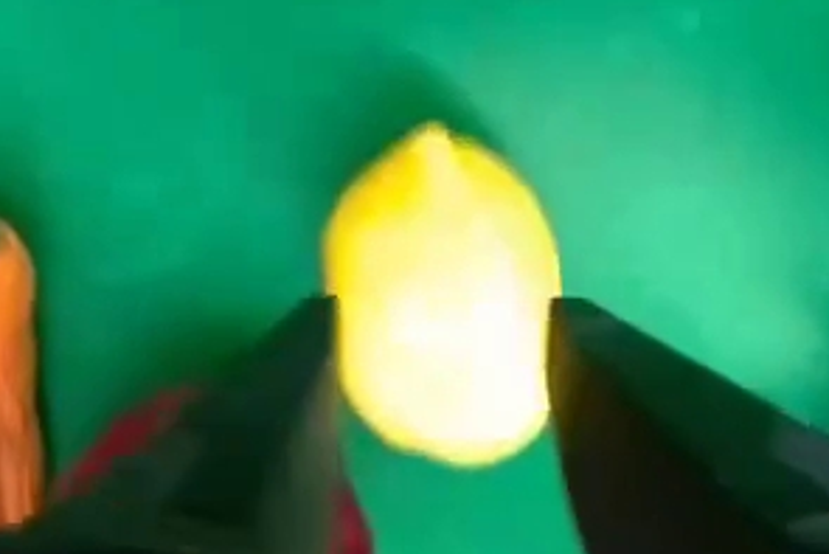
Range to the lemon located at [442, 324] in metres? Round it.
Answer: 0.16
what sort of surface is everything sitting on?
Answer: it's all on a smooth green surface.
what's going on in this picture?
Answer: a gripper's two dark jaws are on either side of a yellow lemon, with part of an orange object at the left edge.
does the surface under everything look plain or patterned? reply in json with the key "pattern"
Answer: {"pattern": "plain"}
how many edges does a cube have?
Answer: a cube has 12 edges.
